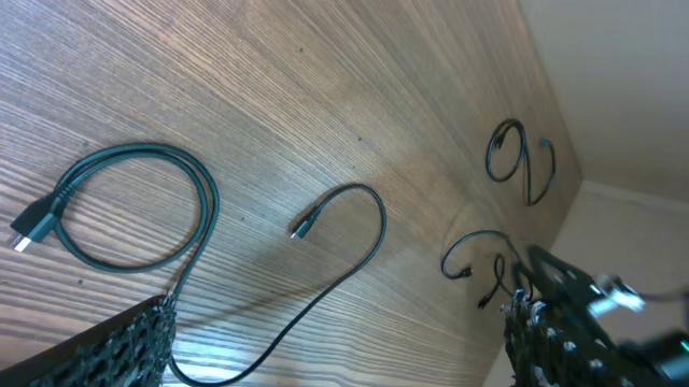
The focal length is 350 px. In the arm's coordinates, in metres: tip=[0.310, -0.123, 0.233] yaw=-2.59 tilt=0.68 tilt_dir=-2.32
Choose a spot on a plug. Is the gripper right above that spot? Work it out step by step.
Plug: pixel (34, 224)
Going straight down, the gripper lands at: (156, 164)
Gap right in the picture ≈ -0.081 m
Gap up in the picture ≈ -0.028 m
Picture right, in the arm's axes = (cos(yaw), sin(yaw)) = (cos(-2.59), sin(-2.59)) = (-0.852, -0.524)
Picture up, in the arm's axes = (-sin(yaw), cos(yaw)) = (0.524, -0.852)
Move = gap right × picture right + gap up × picture up = -0.081 × (-0.852, -0.524) + (-0.028) × (0.524, -0.852) = (0.054, 0.066) m
Target = tip + move = (0.310, -0.123) + (0.054, 0.066) = (0.364, -0.057) m
Length of the move = √(0.054² + 0.066²) = 0.085 m
Lined up (within 0.02 m)? 0.085 ≥ 0.02, so no
